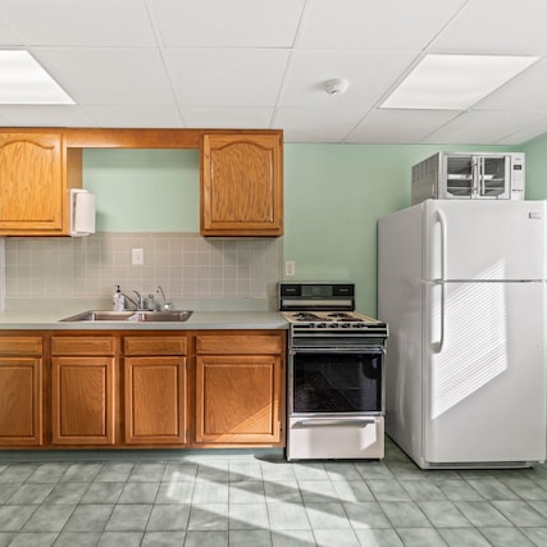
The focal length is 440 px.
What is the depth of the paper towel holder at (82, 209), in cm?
312.1
